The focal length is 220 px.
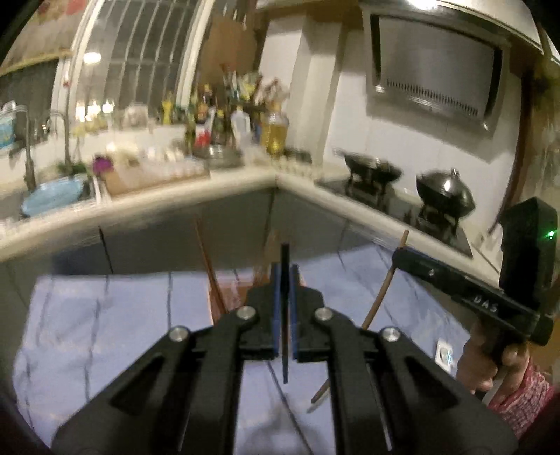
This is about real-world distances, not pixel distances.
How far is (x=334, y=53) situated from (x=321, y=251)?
117.0cm

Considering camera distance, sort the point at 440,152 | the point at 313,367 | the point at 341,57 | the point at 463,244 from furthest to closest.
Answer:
1. the point at 341,57
2. the point at 440,152
3. the point at 463,244
4. the point at 313,367

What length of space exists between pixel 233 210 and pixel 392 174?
2.291 ft

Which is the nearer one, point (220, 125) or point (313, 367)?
point (313, 367)

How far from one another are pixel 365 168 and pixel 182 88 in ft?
3.492

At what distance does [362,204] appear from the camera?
32.32 inches

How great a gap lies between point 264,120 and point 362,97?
0.618m

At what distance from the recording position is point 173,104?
92.7 centimetres

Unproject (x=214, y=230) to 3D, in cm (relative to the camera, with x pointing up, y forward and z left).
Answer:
(-3.3, 78.9, 26.3)

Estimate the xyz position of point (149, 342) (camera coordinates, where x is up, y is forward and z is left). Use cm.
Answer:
(-21.0, 27.7, 23.3)

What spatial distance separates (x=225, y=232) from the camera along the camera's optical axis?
84.3cm

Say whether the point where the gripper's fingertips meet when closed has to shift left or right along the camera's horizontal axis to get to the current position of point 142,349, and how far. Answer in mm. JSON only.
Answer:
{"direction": "left", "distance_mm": 240}

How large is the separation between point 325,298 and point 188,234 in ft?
1.635

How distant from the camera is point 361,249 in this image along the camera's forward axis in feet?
2.313

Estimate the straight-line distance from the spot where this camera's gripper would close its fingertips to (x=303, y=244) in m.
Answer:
0.850

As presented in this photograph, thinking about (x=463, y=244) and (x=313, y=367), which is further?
(x=463, y=244)

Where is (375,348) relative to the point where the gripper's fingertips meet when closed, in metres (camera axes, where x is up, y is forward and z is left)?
(-0.011, -0.069, -0.033)

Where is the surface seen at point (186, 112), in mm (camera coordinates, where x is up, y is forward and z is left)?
(606, 1002, 542)

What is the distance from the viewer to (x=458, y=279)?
0.113 m

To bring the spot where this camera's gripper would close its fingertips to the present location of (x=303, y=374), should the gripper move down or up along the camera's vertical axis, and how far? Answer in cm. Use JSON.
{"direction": "down", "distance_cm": 23.3}

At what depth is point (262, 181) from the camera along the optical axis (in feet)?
2.960

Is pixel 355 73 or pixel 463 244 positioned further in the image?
pixel 355 73

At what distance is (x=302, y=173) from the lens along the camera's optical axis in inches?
40.76

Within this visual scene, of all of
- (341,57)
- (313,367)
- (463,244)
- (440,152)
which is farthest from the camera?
(341,57)

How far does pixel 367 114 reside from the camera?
1.113m

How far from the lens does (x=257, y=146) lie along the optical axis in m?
1.034

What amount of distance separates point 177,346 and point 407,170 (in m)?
1.295
